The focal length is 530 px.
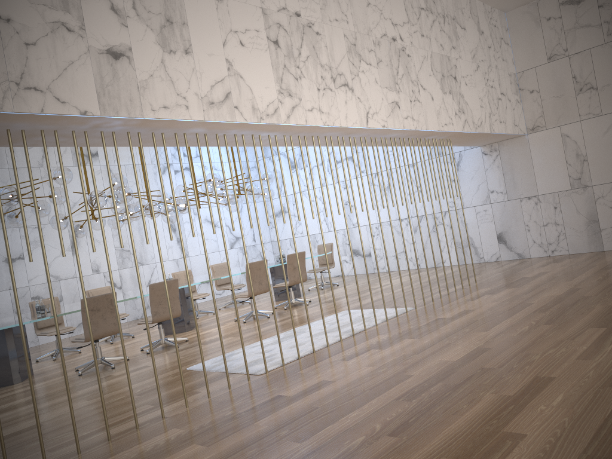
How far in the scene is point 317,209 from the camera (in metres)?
6.22

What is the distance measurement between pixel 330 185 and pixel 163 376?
9.06 meters

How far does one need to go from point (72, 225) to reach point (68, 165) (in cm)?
873

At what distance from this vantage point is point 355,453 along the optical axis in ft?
10.1

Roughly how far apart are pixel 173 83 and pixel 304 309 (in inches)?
216

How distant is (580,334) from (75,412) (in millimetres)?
4776

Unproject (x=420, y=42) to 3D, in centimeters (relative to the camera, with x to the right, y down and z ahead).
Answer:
(173, -282, 799)

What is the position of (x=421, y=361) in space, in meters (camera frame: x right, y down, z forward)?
(1.04, 1.19, 4.78)

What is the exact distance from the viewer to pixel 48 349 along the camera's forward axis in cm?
1007

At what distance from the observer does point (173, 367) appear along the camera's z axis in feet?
21.0

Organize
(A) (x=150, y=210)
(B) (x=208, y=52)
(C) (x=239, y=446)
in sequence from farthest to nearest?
(A) (x=150, y=210) > (B) (x=208, y=52) > (C) (x=239, y=446)

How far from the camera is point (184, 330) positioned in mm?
9193

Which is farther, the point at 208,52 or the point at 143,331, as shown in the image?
the point at 143,331

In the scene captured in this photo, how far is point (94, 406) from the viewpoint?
5.24m

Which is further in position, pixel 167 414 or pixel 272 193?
pixel 272 193

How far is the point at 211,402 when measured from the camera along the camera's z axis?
15.3 ft

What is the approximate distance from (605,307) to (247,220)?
11183mm

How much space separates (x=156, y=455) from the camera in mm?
3639

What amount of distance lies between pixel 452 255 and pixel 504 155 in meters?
2.53

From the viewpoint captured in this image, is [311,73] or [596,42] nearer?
[311,73]

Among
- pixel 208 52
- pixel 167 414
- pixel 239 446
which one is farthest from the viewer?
pixel 208 52

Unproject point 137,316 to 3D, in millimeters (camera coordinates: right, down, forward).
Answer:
(-4042, 2082, 12687)

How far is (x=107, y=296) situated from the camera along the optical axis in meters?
7.15
